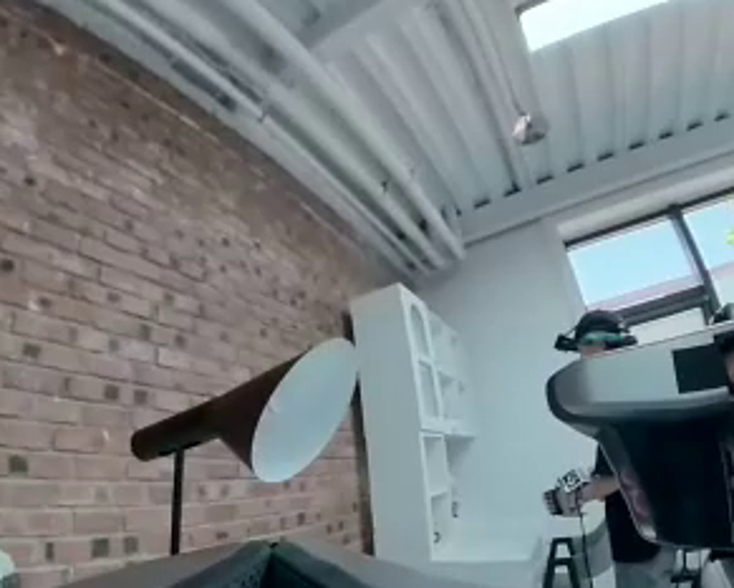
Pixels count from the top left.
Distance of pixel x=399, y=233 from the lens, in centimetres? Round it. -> The camera is 265 cm from pixel x=399, y=233.
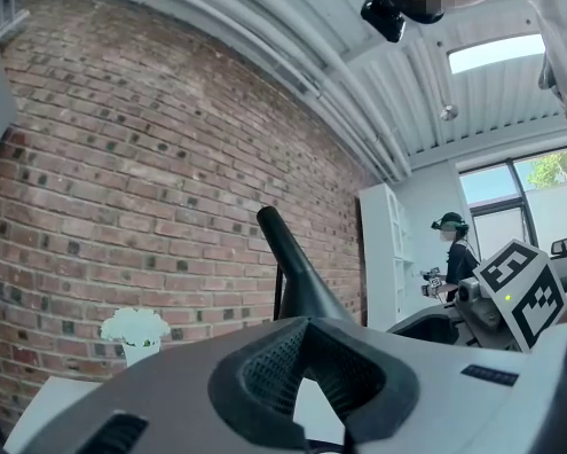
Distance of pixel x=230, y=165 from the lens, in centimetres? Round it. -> The camera is 77 cm from pixel x=230, y=165.
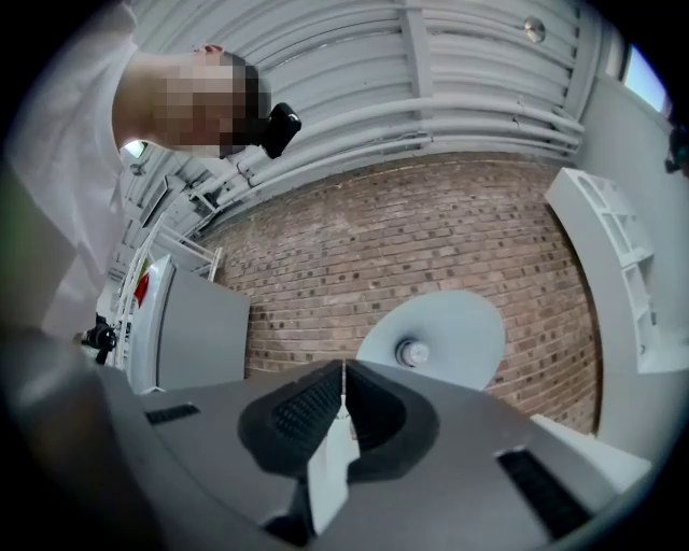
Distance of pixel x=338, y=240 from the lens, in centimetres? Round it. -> The camera is 100 cm from pixel x=338, y=240.
